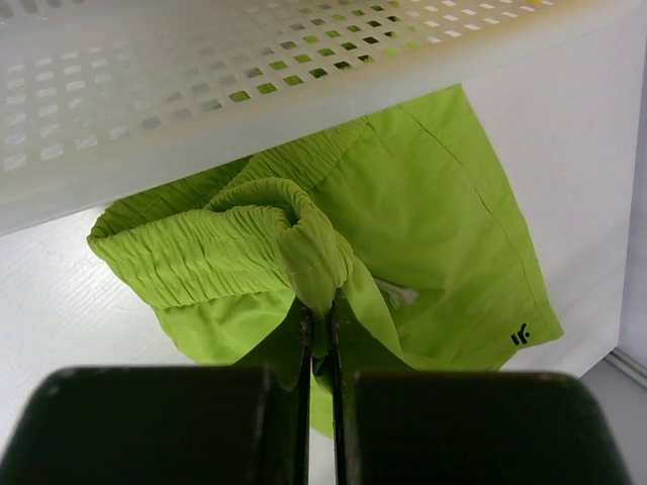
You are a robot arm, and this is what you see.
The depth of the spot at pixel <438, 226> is 33.4 cm.
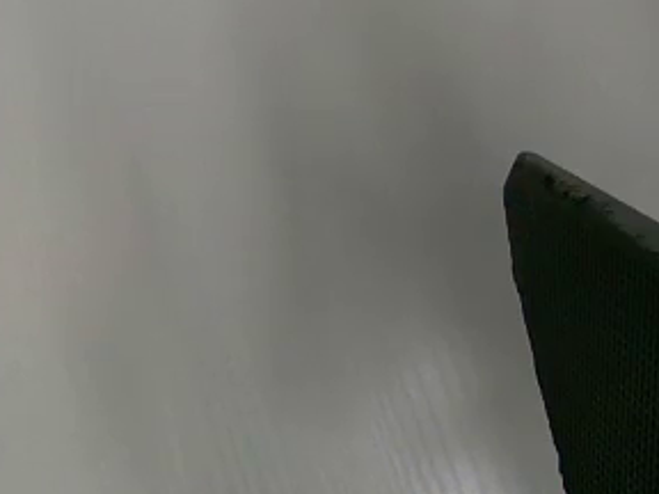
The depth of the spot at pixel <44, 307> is 28.7 cm.
